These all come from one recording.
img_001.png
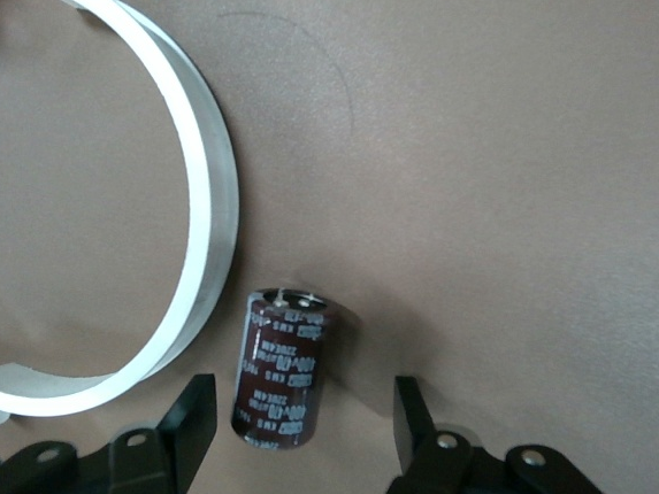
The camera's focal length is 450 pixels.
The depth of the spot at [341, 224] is 0.157 m.
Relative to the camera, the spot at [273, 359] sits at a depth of 0.133 m.
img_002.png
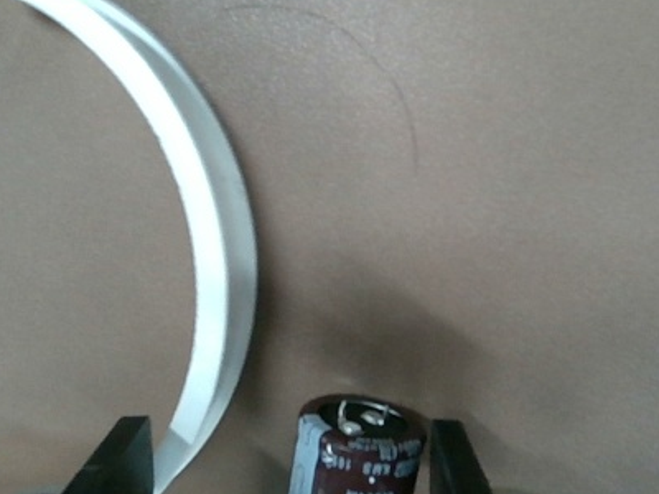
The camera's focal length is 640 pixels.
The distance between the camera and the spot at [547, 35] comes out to 0.147 m.
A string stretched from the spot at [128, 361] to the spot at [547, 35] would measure 0.139 m.
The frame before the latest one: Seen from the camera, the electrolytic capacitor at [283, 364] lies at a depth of 0.133 m.
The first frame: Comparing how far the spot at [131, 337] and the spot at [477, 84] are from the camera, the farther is the spot at [131, 337].
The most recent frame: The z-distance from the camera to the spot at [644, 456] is 0.154 m.
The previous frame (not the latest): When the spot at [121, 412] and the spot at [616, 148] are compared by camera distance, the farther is the spot at [121, 412].
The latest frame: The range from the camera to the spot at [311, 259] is 0.165 m.
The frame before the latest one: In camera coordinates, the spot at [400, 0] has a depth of 0.145 m.
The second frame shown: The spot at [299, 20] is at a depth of 0.158 m.
